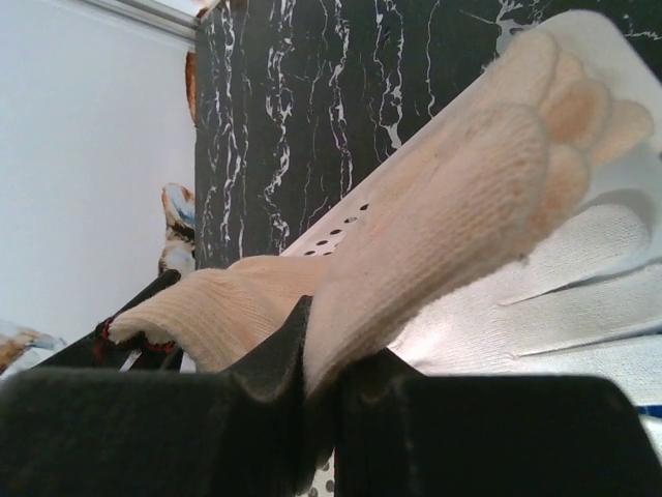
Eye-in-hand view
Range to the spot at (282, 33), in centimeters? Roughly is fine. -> I'd estimate 44 cm.
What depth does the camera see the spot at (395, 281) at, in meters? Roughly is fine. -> Approximately 0.08 m.
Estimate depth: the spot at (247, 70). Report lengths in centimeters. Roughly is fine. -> 50 cm from the camera.
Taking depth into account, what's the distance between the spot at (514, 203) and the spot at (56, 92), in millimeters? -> It's about 672 mm.
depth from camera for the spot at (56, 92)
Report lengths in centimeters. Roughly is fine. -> Looks like 56 cm.
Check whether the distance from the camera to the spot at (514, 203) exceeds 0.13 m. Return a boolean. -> False
